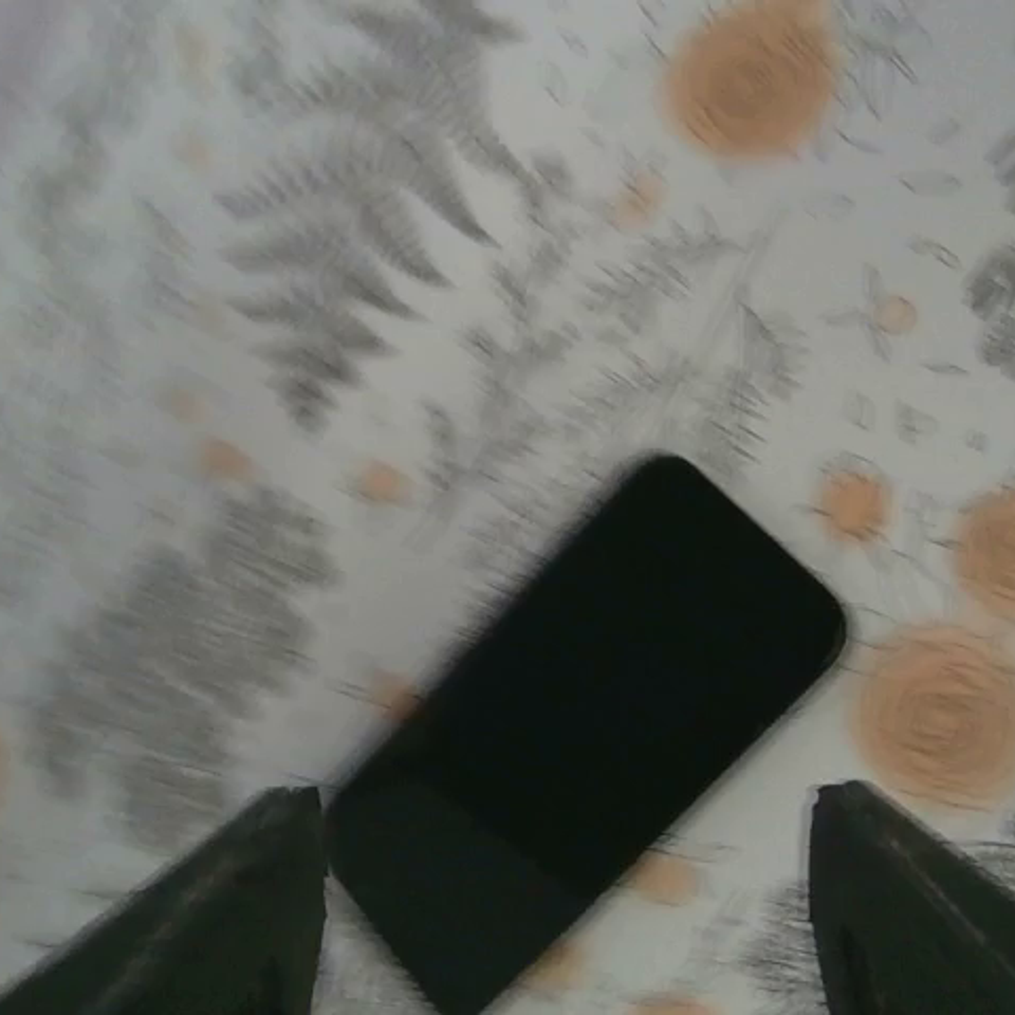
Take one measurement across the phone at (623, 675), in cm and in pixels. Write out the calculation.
Actual span ≈ 14.7 cm
Endpoints: (372, 928), (766, 533)
Apparent span = √((766 - 372)² + (928 - 533)²) = 558 px
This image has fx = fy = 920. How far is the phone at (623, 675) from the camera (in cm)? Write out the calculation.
Distance from the camera = focal length × actual span / apparent span = 920 × 14.7 / 558 = 24.2 cm
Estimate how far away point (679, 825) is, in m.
0.23
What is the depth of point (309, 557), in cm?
27.5
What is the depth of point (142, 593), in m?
0.29
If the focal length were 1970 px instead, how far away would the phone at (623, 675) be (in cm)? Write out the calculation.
Distance from the camera = focal length × actual span / apparent span = 1970 × 14.7 / 558 = 51.9 cm
